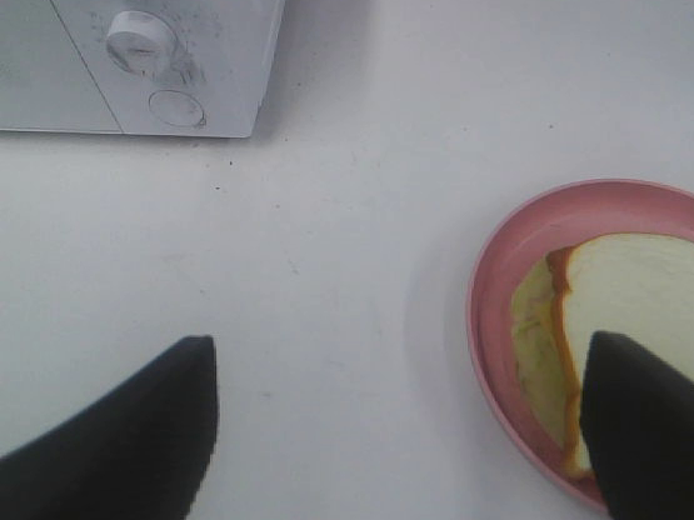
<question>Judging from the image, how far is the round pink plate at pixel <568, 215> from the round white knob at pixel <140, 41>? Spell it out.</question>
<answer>two hundred eighty-four millimetres</answer>
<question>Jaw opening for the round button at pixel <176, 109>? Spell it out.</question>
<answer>thirty-five millimetres</answer>
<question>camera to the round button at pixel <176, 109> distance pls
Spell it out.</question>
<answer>four hundred twenty-nine millimetres</answer>
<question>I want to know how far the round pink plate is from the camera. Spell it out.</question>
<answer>four hundred sixteen millimetres</answer>
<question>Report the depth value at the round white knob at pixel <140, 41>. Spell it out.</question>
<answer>three hundred fifty-eight millimetres</answer>
